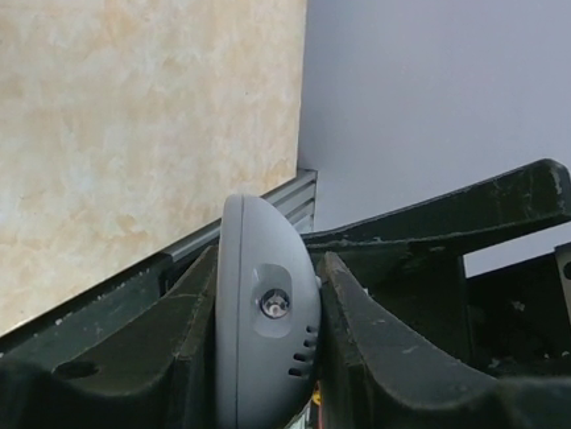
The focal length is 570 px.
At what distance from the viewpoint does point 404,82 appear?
803 millimetres

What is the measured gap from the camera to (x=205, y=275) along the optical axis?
0.123 metres

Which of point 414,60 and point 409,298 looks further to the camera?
point 414,60

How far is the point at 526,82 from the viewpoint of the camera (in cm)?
73.9

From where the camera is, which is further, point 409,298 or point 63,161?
point 63,161

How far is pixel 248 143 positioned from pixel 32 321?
342 mm

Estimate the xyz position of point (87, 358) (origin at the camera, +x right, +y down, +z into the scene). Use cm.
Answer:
(-2.8, 2.0, 8.0)

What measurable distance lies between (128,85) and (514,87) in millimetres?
520

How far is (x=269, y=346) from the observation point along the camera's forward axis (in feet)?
0.356

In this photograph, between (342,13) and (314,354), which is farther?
(342,13)

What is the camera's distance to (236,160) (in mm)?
658

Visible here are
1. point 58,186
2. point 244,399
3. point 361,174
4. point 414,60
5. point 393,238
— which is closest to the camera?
point 244,399

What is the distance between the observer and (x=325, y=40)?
0.833 m

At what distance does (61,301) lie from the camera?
436 mm

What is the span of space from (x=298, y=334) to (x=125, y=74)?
0.393 metres

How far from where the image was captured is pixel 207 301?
108mm

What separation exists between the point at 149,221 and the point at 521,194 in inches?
15.34

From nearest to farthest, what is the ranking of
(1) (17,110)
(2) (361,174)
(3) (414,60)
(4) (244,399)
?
(4) (244,399), (1) (17,110), (3) (414,60), (2) (361,174)

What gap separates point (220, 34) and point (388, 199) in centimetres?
39.9

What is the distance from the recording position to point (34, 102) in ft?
1.231

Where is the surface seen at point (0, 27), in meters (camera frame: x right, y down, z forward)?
(-0.175, -0.115, 0.339)

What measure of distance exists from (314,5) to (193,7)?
0.345m

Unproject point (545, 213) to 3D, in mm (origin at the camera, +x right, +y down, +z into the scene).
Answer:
(85, -1, 188)
